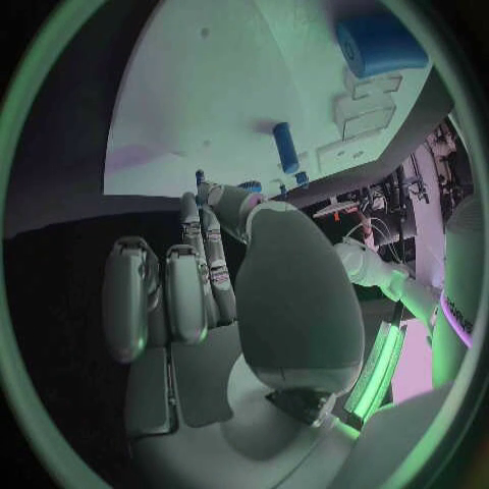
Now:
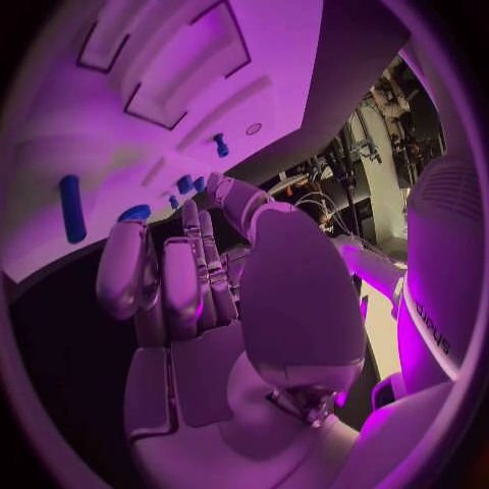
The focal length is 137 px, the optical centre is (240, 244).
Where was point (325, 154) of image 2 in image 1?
[382, 184]
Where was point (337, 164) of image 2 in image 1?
[392, 196]
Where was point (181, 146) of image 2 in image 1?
[322, 148]
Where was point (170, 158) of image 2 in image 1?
[310, 153]
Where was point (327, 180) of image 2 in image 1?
[378, 211]
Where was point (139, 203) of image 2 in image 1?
[259, 178]
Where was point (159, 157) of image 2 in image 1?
[307, 149]
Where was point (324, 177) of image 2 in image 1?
[374, 208]
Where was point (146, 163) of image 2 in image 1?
[299, 148]
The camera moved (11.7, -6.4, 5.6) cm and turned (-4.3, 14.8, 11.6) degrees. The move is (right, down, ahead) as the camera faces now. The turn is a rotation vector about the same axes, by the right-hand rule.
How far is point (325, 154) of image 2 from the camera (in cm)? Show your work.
Same point in image 1: (382, 184)
Lens distortion: too large to triangulate
Estimated depth ≈ 53.5 cm
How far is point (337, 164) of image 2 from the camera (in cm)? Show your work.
Same point in image 1: (392, 196)
Lens distortion: too large to triangulate
Estimated depth ≈ 48.1 cm
